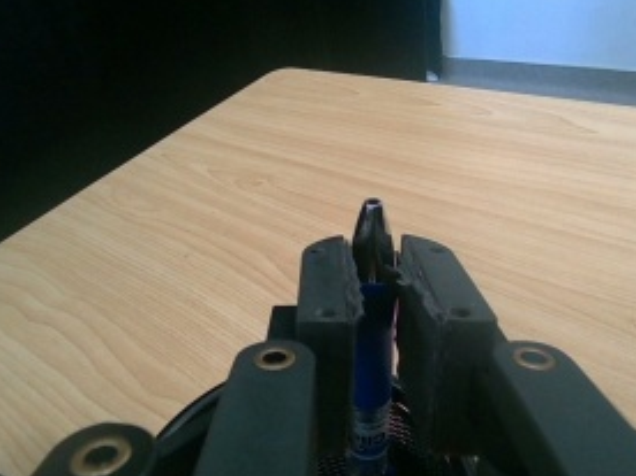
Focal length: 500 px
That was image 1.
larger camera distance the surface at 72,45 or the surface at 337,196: the surface at 72,45
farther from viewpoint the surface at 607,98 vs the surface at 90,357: the surface at 607,98
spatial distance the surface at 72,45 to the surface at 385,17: 81.8 cm
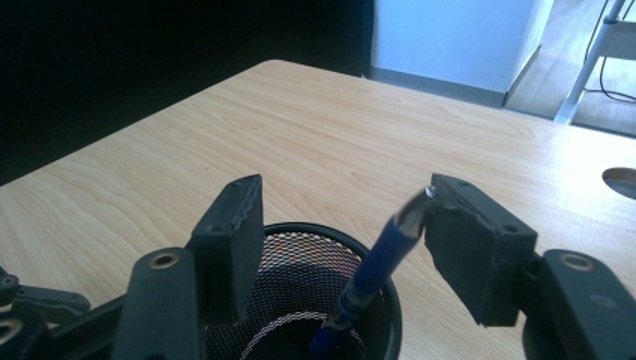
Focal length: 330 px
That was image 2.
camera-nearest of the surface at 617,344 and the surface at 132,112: the surface at 617,344
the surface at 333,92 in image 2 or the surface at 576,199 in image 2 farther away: the surface at 333,92 in image 2
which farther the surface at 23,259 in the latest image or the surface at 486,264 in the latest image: the surface at 23,259 in the latest image
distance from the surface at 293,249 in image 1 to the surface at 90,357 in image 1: 14.2 cm
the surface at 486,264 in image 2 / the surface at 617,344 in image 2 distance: 2.6 cm
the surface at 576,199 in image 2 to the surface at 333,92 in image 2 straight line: 32.8 cm
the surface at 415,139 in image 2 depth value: 38.1 cm
